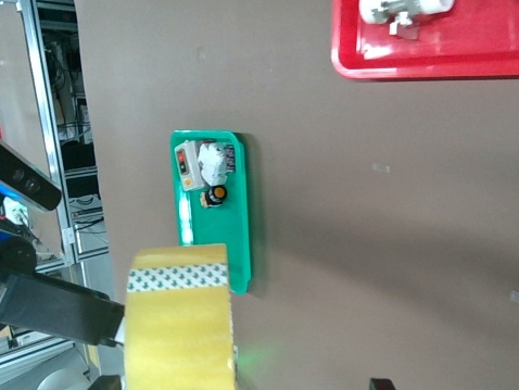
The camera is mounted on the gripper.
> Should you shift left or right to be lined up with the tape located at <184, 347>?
left
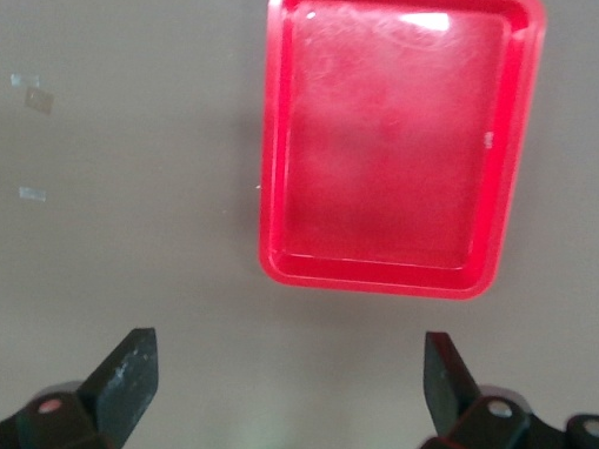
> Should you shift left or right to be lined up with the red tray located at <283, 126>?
left
